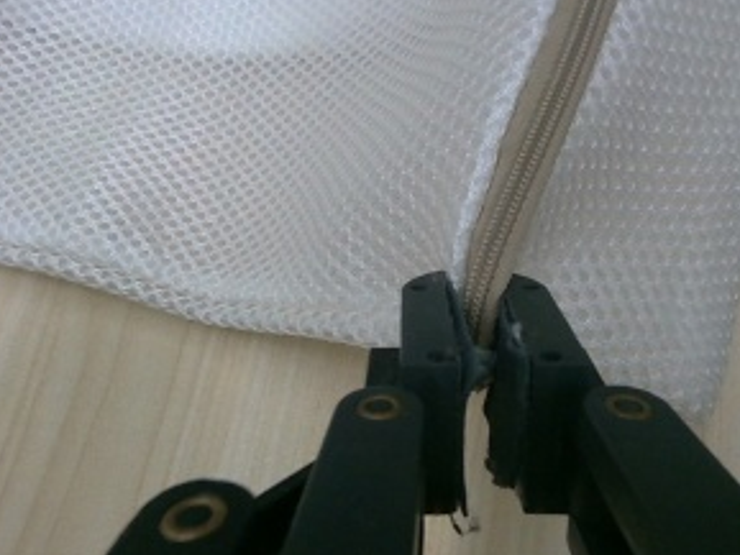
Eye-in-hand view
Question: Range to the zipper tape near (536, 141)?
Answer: 95 mm

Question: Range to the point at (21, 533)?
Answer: 155 mm

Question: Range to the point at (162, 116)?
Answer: 191 mm

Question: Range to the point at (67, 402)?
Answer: 166 mm

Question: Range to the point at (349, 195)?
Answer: 164 mm

